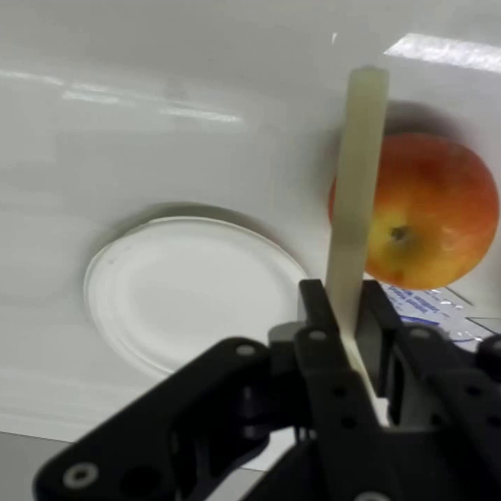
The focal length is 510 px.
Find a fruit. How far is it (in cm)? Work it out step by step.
Pixel: (436, 202)
Opposite edges: (424, 288), (446, 139)
Apparent size = √((446 − 424)² + (288 − 139)²) = 151 px
Physical size ≈ 6.8 cm
Distance = focal length × physical size / apparent size = 510 × 6.8 / 151 = 23.0 cm
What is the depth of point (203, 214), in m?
0.295
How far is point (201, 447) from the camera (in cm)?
10.2
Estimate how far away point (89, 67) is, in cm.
24.9
